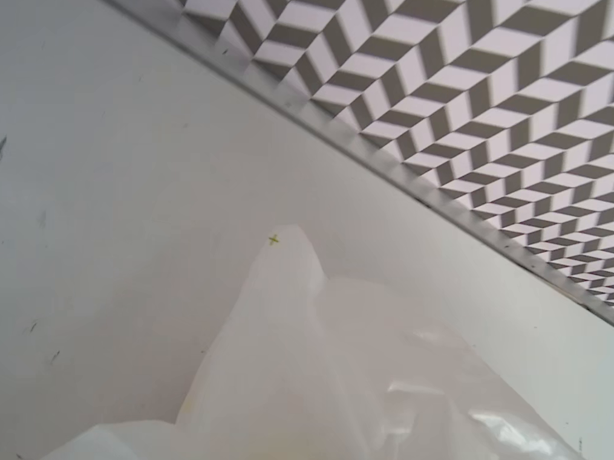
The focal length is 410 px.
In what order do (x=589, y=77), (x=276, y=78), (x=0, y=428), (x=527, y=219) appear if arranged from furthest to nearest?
(x=527, y=219) > (x=276, y=78) > (x=589, y=77) > (x=0, y=428)

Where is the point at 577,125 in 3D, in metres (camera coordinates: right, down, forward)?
(0.198, -0.071, 0.278)

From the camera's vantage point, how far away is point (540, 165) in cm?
32.6

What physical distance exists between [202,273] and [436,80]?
0.648ft

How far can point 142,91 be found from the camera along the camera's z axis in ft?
0.880

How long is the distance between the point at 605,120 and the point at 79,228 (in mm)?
340

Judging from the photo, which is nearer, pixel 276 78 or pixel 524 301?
pixel 276 78

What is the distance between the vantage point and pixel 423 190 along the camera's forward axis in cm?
37.6

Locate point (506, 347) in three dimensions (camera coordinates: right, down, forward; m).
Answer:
(0.219, 0.120, 0.414)

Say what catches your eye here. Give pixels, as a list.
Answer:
- flimsy bag (311, 374)

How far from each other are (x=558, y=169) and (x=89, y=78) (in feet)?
1.130

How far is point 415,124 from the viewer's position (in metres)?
0.320

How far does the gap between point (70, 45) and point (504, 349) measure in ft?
1.440

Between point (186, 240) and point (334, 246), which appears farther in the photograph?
point (334, 246)

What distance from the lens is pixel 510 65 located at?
252mm

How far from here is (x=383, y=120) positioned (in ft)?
1.068

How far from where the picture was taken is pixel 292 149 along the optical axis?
31.8 cm

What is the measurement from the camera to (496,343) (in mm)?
408
